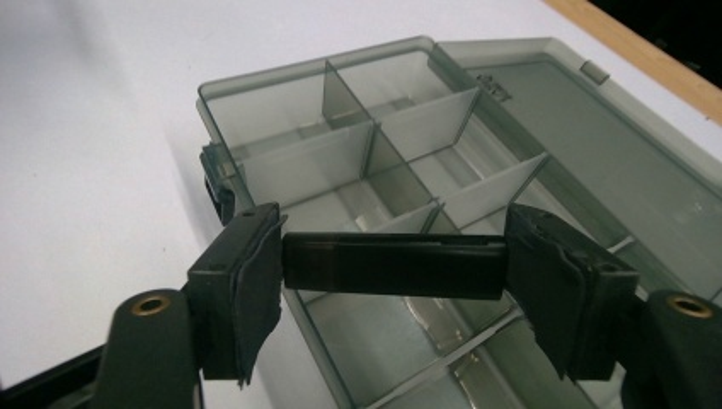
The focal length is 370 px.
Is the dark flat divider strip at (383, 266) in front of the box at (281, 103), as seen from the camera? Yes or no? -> yes
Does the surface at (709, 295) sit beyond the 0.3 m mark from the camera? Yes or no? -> no
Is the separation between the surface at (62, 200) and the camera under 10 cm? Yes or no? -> no
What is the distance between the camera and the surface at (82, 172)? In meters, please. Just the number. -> 0.180
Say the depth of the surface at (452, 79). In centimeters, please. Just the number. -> 20.5
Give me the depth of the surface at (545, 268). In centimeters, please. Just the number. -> 7.2
